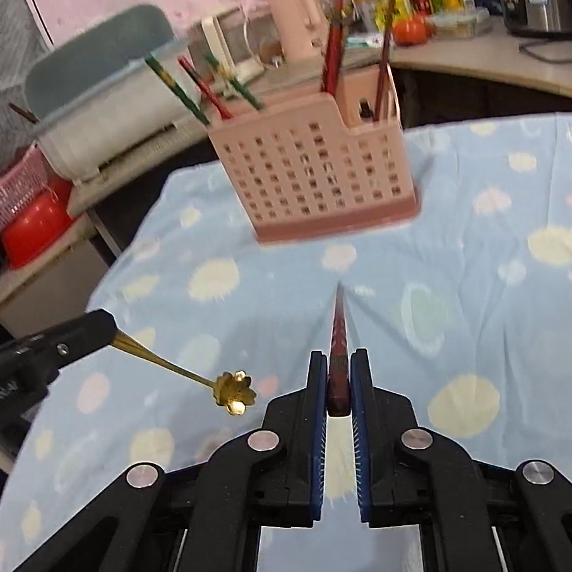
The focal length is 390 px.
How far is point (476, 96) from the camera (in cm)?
83.9
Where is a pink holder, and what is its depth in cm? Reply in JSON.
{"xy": [310, 169], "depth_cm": 37.1}
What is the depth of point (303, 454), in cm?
7.5
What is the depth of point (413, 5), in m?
1.01
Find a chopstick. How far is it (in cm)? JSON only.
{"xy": [155, 67], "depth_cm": 28.8}
